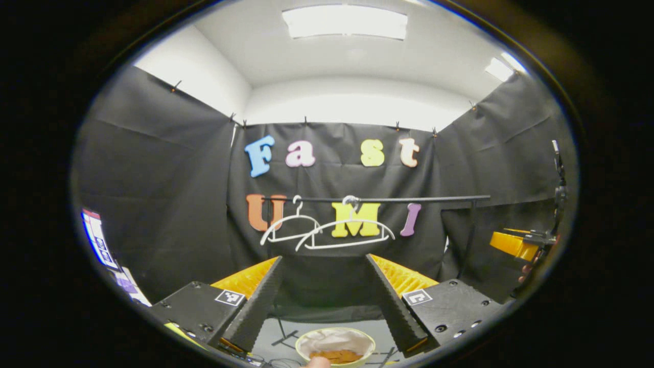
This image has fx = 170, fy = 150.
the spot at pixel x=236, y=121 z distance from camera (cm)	121.7
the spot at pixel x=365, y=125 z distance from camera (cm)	115.8
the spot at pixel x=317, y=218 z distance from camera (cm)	106.1
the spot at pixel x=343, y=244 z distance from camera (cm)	101.8
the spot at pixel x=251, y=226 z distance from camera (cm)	106.3
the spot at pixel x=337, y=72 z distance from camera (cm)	172.0
